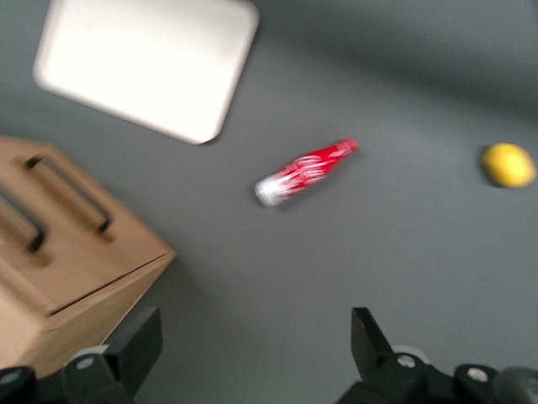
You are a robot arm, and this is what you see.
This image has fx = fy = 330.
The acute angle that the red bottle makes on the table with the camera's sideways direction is 31°.
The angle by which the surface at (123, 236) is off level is 89°.
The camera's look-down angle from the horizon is 83°.
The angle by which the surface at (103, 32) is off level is 0°.
